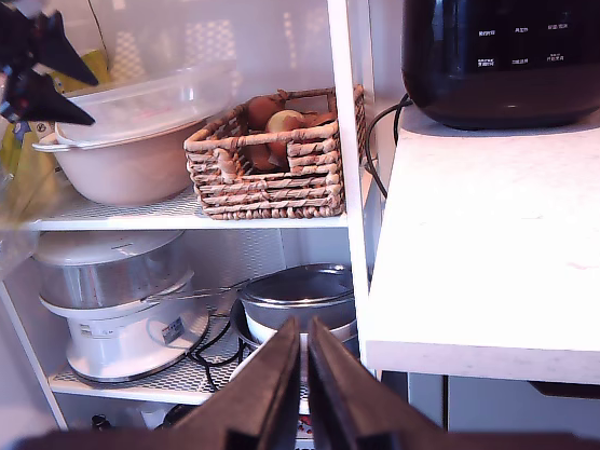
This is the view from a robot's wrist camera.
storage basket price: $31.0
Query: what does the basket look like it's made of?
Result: woven wicker or similar fiber
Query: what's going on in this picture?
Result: a gripper is pointed at white kitchen shelves holding pots, a steamer and a basket, next to a pale countertop with a black appliance on it.
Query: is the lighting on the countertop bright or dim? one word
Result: bright
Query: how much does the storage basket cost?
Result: $31.0
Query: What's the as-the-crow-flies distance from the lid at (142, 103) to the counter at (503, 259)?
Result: 0.52 metres
